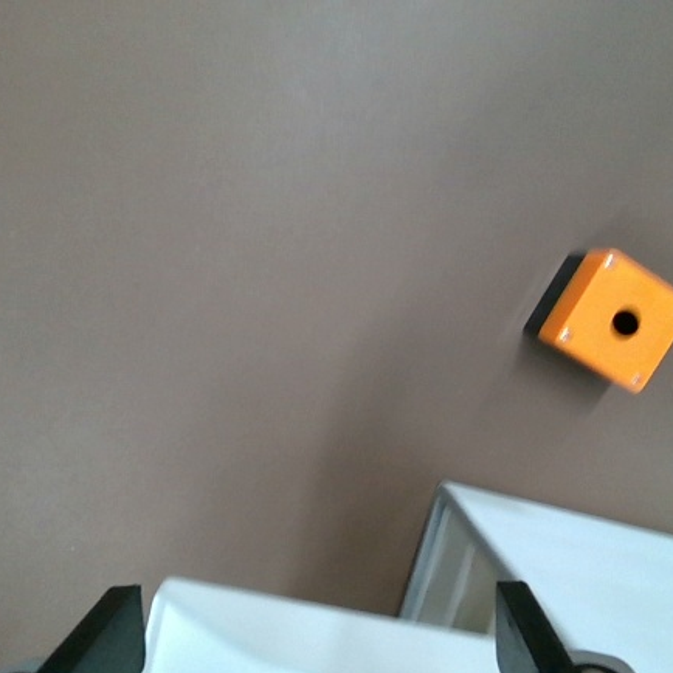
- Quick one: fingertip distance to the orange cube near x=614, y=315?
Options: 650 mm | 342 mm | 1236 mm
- 342 mm
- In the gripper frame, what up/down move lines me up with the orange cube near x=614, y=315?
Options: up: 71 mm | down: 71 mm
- up: 71 mm
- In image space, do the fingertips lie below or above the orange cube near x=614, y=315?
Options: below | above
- below
